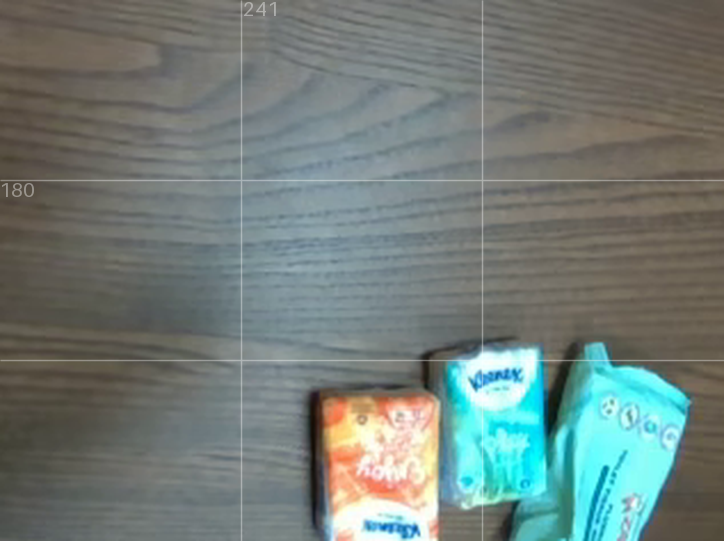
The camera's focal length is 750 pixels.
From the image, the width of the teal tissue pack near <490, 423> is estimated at five centimetres.
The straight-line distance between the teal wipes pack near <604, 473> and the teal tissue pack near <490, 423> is seven centimetres.
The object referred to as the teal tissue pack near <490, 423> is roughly eight centimetres long.
